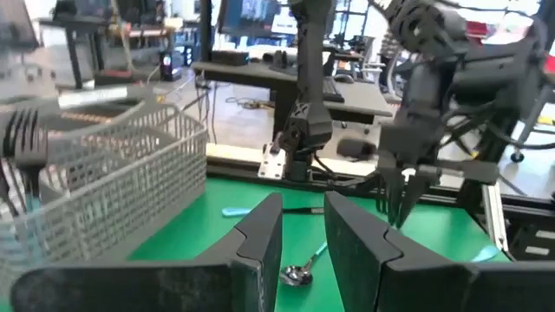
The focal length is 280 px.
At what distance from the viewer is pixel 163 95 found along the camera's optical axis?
3.808 meters

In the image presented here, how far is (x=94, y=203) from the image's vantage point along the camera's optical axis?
315 mm

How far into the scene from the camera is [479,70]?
0.987 ft

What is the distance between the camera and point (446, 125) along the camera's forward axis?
0.341 meters

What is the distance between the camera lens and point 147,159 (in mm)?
378

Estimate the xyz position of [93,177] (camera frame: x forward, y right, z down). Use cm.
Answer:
(39.9, -26.7, 2.6)

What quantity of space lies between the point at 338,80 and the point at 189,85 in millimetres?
3536

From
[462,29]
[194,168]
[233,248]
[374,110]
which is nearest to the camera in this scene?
[233,248]

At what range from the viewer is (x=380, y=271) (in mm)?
62

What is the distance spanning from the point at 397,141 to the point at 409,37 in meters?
0.130

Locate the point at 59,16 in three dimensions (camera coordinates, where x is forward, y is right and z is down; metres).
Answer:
(3.174, -2.517, -1.632)

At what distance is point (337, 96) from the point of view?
104.8 centimetres

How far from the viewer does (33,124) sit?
30.9 cm

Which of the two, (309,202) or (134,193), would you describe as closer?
(134,193)

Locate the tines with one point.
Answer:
(383, 202)

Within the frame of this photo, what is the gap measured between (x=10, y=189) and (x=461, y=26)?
0.545 metres

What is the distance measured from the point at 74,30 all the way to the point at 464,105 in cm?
418.4

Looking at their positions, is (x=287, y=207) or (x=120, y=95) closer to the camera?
(x=120, y=95)
